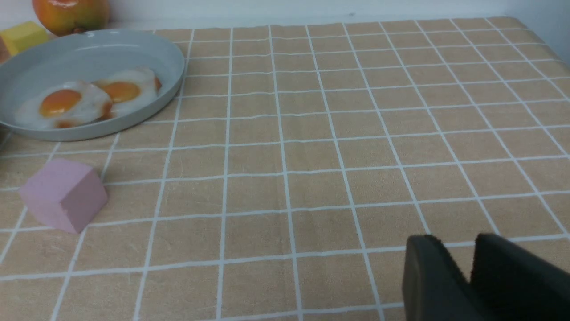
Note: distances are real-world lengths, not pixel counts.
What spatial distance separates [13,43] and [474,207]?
0.468 metres

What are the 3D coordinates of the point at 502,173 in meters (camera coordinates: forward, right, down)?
(0.340, 0.180, 0.007)

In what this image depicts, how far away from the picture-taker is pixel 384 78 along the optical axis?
0.443 m

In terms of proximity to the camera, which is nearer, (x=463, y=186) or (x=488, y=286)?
(x=488, y=286)

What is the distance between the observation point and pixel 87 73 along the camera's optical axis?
1.414ft

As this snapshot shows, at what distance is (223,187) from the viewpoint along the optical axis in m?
0.322

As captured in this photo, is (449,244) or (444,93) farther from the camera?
(444,93)

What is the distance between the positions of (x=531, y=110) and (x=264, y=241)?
30.5 cm

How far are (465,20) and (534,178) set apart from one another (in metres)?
0.303

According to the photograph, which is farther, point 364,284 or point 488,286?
point 364,284

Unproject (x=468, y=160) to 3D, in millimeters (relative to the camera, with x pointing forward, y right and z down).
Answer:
(351, 156, -5)

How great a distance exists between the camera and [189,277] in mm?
265

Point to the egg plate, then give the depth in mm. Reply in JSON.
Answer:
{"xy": [88, 55], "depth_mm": 454}

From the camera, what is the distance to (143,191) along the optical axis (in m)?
0.319

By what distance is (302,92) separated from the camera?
420mm

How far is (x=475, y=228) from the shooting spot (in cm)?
29.8

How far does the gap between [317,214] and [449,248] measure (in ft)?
0.314

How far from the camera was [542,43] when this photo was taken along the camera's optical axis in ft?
1.666
